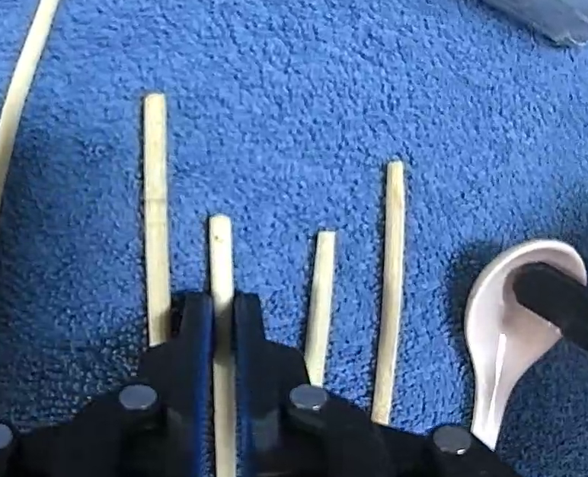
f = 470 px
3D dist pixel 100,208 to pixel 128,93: 1.2 in
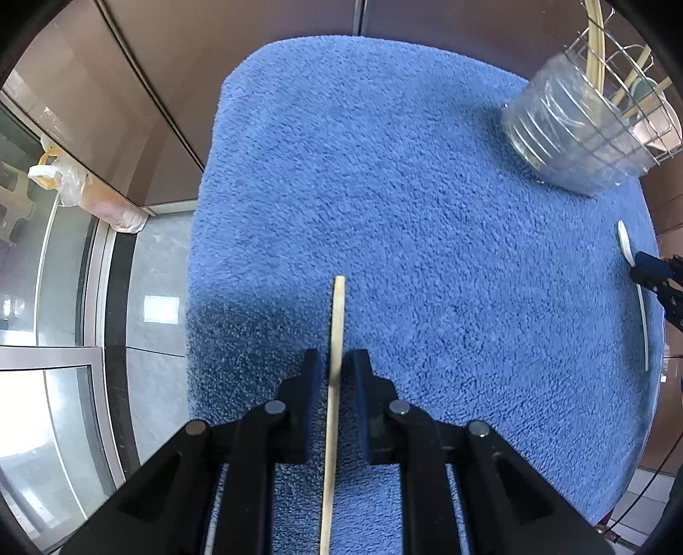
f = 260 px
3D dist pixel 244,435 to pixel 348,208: 4.6 in
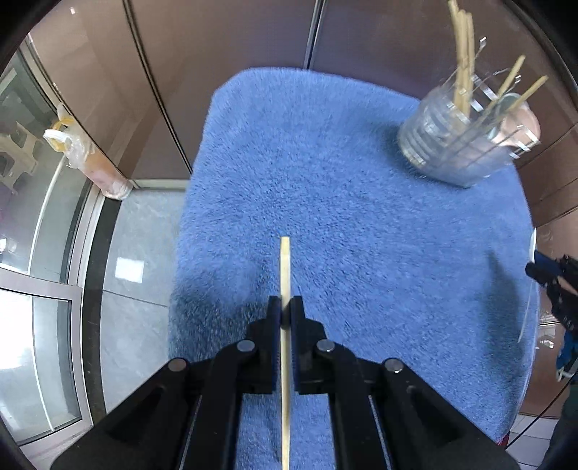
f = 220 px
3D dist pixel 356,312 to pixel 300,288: 2.0 in
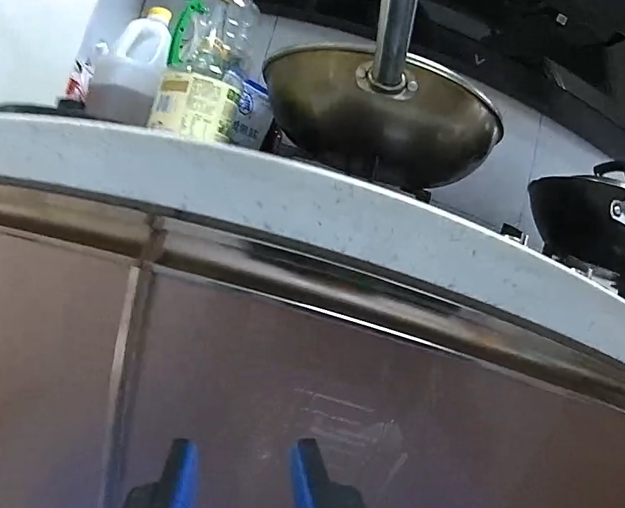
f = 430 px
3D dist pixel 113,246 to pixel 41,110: 5.9 in
